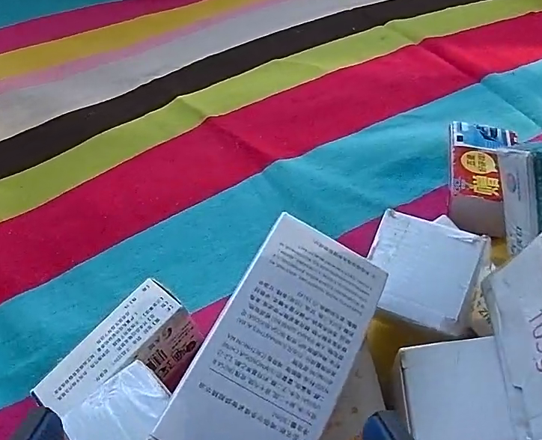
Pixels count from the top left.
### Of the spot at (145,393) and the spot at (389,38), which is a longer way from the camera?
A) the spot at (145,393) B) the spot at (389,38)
B

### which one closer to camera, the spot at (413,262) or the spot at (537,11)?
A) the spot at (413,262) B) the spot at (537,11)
A

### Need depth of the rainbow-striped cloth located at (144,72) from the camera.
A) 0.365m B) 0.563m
A

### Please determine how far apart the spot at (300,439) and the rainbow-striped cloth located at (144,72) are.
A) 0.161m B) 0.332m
B

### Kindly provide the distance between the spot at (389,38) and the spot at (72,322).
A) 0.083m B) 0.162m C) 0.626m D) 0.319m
D

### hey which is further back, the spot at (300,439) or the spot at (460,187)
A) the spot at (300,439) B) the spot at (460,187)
B

